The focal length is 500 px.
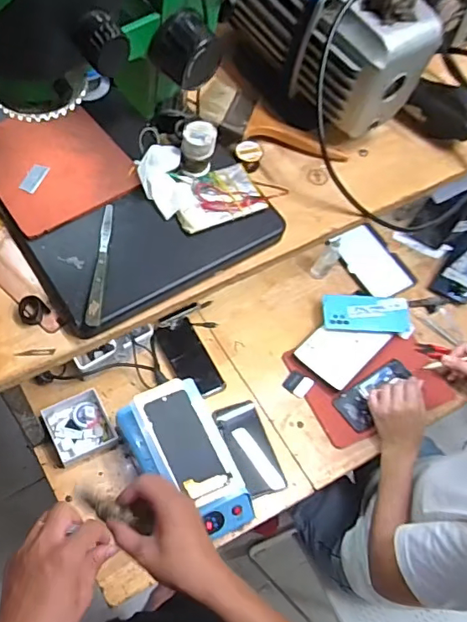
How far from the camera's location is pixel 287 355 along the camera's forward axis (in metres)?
0.954

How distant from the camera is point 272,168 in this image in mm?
631

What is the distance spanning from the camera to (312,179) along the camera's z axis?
644 millimetres

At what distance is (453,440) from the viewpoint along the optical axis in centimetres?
163.7

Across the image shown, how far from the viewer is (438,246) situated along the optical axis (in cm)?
109.4

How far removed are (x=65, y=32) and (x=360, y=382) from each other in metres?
0.725

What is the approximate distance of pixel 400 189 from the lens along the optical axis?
2.146 ft

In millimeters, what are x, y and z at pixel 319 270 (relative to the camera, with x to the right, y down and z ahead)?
(146, -64, 1025)

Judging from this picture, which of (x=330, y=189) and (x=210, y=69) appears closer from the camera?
(x=210, y=69)

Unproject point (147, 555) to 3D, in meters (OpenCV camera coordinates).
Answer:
(-0.083, 0.238, 0.444)

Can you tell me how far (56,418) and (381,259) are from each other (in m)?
0.690

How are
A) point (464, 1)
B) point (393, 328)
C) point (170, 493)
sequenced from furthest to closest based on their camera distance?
point (393, 328) → point (464, 1) → point (170, 493)

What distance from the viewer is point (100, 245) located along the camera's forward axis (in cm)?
51.5

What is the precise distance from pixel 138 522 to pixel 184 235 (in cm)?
30.6

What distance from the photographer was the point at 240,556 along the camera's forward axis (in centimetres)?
132.5

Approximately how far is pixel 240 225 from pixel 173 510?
0.306m

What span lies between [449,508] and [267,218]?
0.488 meters

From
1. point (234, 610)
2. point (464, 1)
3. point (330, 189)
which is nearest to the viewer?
point (234, 610)

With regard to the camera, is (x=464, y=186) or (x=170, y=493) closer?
(x=170, y=493)

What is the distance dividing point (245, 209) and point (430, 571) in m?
0.533

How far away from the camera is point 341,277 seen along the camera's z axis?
40.82 inches

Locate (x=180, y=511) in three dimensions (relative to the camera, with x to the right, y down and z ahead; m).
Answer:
(-0.052, 0.199, 0.465)

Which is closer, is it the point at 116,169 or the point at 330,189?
the point at 116,169
